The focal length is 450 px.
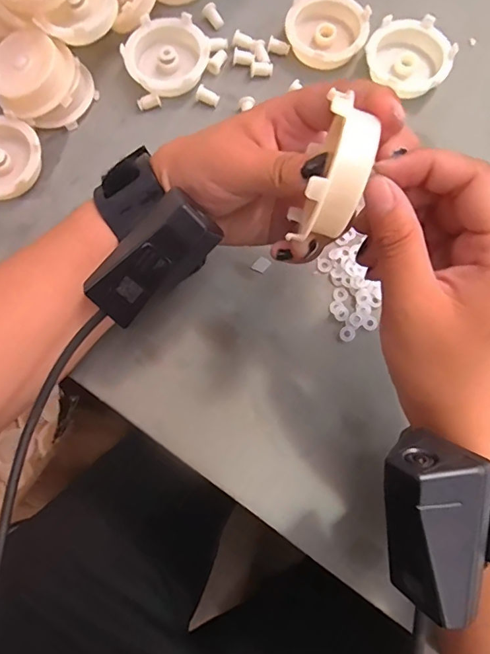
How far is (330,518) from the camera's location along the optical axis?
25.7cm

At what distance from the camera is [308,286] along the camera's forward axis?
0.955 ft

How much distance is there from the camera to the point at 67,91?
0.300m

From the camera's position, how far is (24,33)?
294 mm

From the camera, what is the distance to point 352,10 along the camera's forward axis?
326 millimetres

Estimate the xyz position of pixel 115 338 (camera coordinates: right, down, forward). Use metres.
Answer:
(-0.081, 0.008, 0.282)

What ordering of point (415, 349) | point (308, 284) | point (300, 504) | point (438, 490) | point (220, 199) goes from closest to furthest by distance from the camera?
point (438, 490), point (415, 349), point (220, 199), point (300, 504), point (308, 284)

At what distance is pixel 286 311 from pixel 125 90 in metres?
0.201

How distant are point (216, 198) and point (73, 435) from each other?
17.69 inches

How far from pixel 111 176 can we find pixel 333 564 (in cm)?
24.6

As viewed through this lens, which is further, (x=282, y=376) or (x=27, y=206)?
(x=27, y=206)

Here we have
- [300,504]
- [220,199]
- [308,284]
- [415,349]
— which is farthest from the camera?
[308,284]

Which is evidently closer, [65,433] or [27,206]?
[27,206]

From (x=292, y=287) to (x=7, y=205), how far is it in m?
0.200

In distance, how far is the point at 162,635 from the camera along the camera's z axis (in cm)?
35.5

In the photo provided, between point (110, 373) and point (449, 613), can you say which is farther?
point (110, 373)

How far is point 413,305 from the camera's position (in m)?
0.181

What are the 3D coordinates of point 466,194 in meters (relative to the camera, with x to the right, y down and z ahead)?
(0.085, -0.051, 0.174)

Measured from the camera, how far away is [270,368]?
0.277 metres

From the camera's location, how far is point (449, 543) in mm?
165

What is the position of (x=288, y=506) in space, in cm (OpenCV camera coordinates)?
(2.5, 10.4, 25.9)

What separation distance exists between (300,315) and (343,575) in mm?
151

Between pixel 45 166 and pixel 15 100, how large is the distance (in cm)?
4.3
